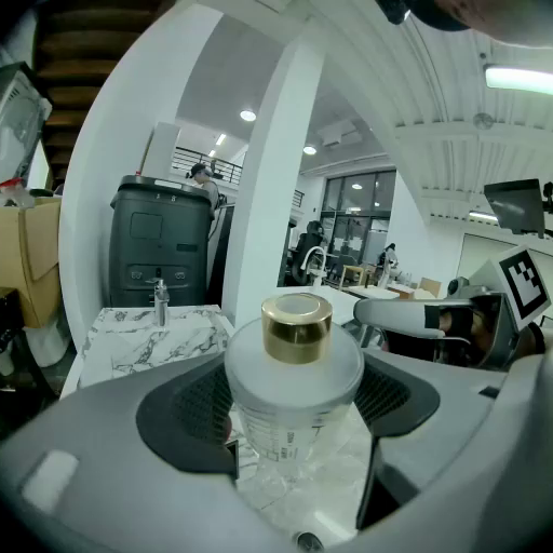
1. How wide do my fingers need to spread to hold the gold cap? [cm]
Approximately 2.8cm
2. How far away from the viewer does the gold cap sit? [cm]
Approximately 5.6cm
